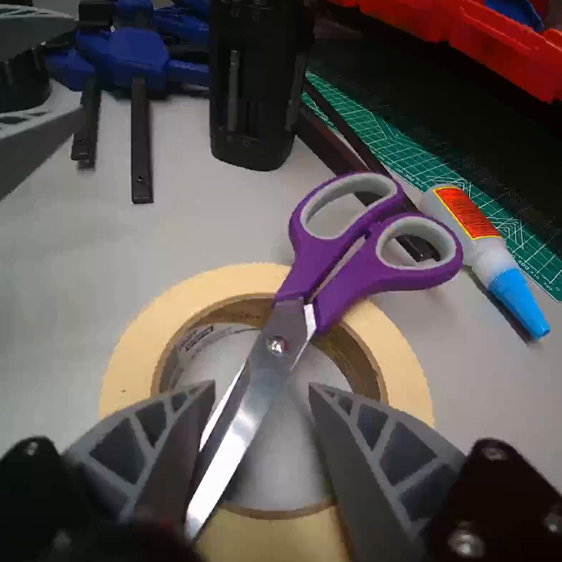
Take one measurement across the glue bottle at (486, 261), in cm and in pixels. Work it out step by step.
Actual span ~ 2.5 cm
Edge pixels: (472, 273), (507, 246)
Span in the image = sqrt((507 - 472)**2 + (273 - 246)**2) = 44 px
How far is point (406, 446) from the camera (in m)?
0.08
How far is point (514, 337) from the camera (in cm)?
17.0
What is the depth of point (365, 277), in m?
0.14
